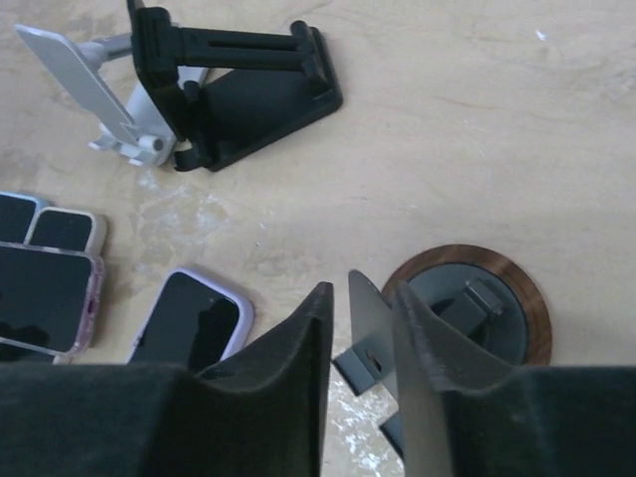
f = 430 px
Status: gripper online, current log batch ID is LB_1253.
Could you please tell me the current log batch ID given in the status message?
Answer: The current log batch ID is LB_1253.
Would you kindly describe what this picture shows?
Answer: Seen from above past a dark gripper, several phones and a few stands, one of them on a round brown-rimmed base, sit on a beige surface.
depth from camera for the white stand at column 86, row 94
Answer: 318 millimetres
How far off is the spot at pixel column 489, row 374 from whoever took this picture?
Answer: 68 millimetres
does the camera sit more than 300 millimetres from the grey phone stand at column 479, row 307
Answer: no
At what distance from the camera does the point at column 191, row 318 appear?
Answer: 291 millimetres
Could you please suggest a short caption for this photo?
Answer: Phones and stands on a table
